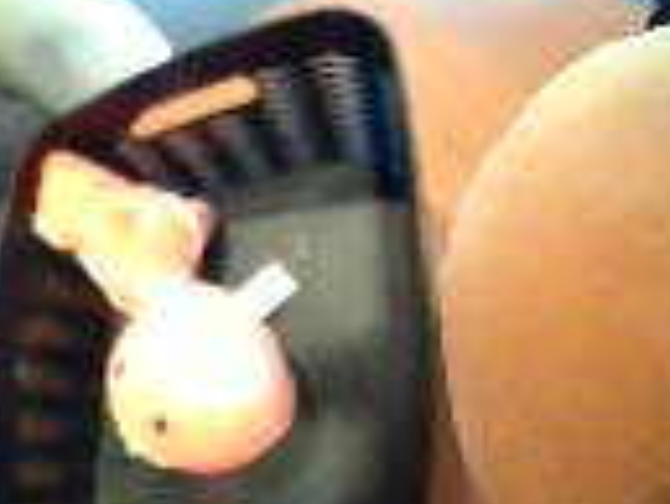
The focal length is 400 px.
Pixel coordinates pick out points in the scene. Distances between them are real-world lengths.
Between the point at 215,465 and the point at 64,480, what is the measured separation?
0.168 meters

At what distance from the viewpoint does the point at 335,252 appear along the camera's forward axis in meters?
0.335

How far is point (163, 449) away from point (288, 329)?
135 millimetres

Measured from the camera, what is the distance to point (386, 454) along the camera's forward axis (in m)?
0.274

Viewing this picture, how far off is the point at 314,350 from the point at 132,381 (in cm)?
13.8

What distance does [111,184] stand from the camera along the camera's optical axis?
29.0 cm

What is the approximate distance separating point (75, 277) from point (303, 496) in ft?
0.880

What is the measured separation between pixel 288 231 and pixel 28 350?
0.787ft

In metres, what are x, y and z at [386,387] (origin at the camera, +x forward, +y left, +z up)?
(0.292, -0.041, -0.091)

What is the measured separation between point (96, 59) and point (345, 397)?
155.7 centimetres

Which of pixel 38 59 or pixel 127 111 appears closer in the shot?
pixel 127 111

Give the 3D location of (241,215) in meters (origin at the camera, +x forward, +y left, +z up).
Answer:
(0.362, 0.080, 0.033)

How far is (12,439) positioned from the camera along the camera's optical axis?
21.6 cm

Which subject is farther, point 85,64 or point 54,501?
point 85,64

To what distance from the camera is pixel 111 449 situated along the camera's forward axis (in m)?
0.295

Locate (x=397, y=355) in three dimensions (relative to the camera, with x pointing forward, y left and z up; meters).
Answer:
(0.299, -0.047, -0.071)

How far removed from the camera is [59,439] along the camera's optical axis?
25.8 centimetres

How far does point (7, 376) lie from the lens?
224 mm

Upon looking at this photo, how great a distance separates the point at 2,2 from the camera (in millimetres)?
883

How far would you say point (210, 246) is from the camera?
13.95 inches
